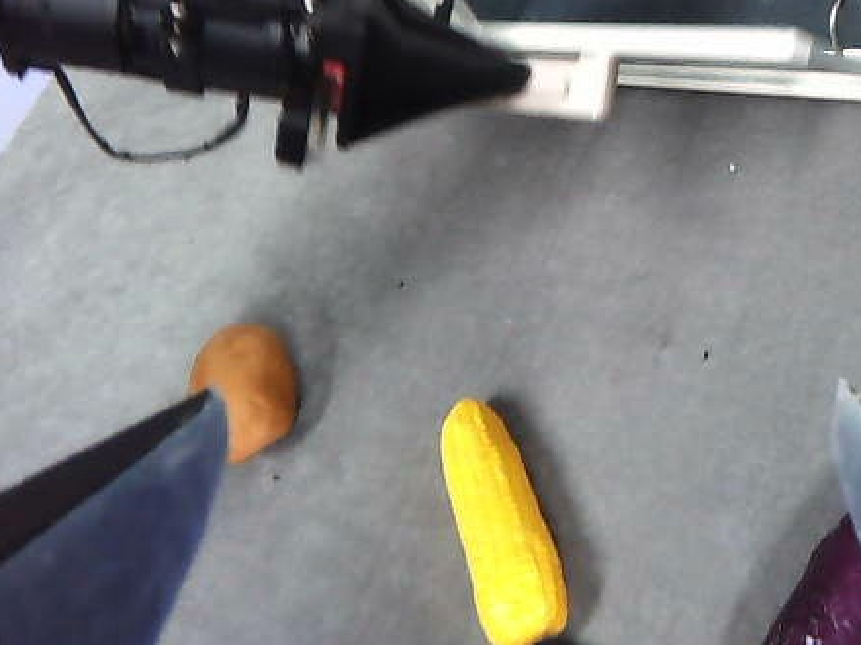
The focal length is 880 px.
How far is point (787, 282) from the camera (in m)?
0.462
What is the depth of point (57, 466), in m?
0.099
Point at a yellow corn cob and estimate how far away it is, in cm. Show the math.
Position in the image: (507, 538)
Opposite edges: (473, 399), (532, 644)
Apparent size = sqrt((532 - 473)^2 + (644 - 399)^2) = 252 px
Actual size ≈ 12.7 cm
Depth = focal length * actual size / apparent size = 880 * 12.7 / 252 = 44.3 cm
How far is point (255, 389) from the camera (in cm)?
52.9
